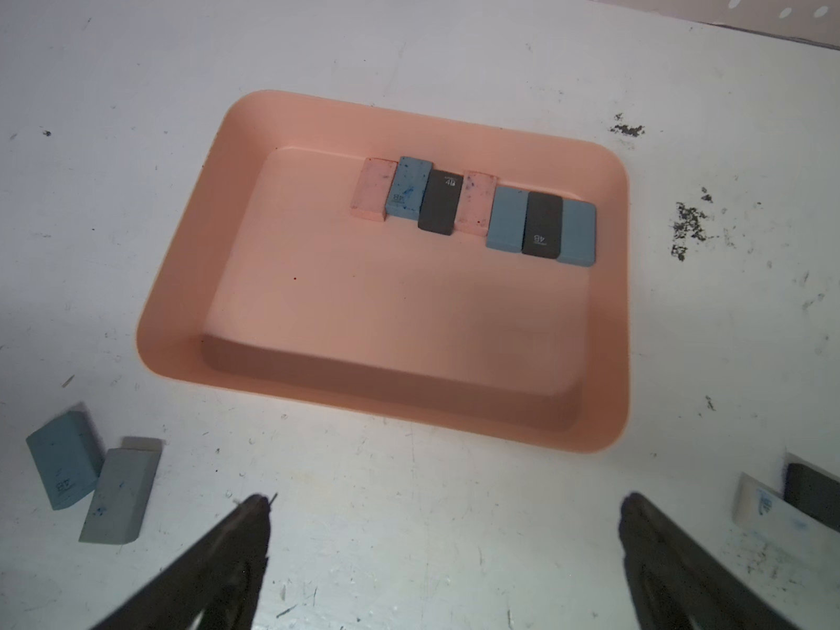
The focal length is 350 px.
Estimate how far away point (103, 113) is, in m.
0.281
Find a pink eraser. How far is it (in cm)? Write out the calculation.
Location: (380, 169)
Endpoints: (366, 218), (380, 158)
Apparent size = √((380 − 366)² + (218 − 158)²) = 62 px
Physical size ≈ 4.7 cm
Depth = focal length × physical size / apparent size = 350 × 4.7 / 62 = 26.5 cm
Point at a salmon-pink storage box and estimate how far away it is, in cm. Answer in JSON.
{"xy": [314, 305], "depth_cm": 24.0}
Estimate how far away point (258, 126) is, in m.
0.255
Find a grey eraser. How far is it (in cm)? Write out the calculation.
Location: (118, 506)
Endpoints: (95, 489), (146, 503)
Apparent size = √((146 − 95)² + (503 − 489)²) = 53 px
Physical size ≈ 2.8 cm
Depth = focal length × physical size / apparent size = 350 × 2.8 / 53 = 18.5 cm
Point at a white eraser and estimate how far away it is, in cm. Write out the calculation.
Location: (762, 513)
Endpoints: (768, 541), (790, 504)
Apparent size = √((790 − 768)² + (541 − 504)²) = 43 px
Physical size ≈ 2.4 cm
Depth = focal length × physical size / apparent size = 350 × 2.4 / 43 = 19.5 cm
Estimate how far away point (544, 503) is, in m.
0.212
